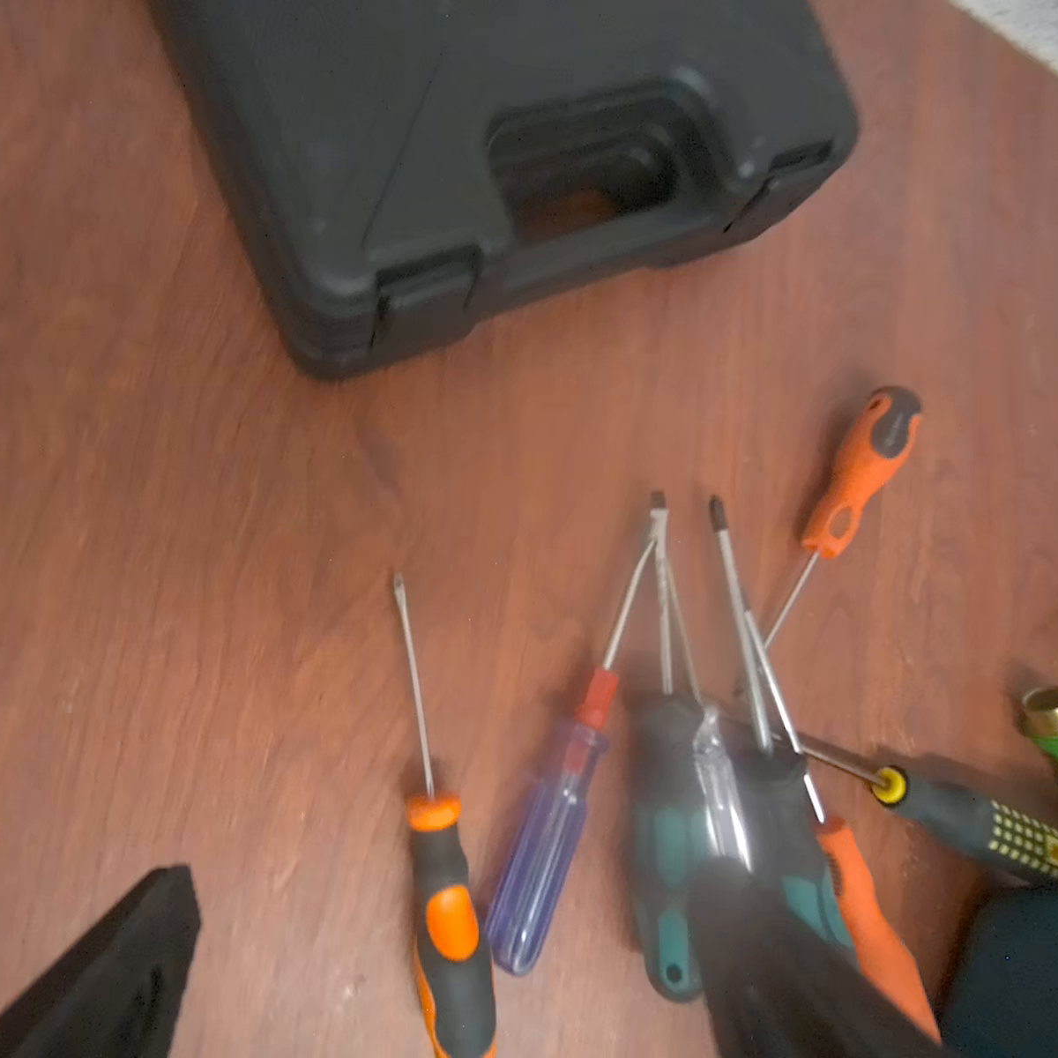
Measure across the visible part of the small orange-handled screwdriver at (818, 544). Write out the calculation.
True size: about 12.9 cm
Endpoints: (764, 639), (909, 390)
Size in the image = sqrt((909 - 764)^2 + (639 - 390)^2) = 288 px
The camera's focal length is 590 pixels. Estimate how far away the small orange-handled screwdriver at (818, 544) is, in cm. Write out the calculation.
Depth = focal length * true size / size in the image = 590 * 12.9 / 288 = 26.4 cm
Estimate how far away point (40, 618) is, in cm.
19.4
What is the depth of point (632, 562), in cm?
25.5
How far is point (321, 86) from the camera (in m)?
0.175
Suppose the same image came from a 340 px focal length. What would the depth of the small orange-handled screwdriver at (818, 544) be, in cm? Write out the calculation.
Depth = focal length * true size / size in the image = 340 * 12.9 / 288 = 15.2 cm
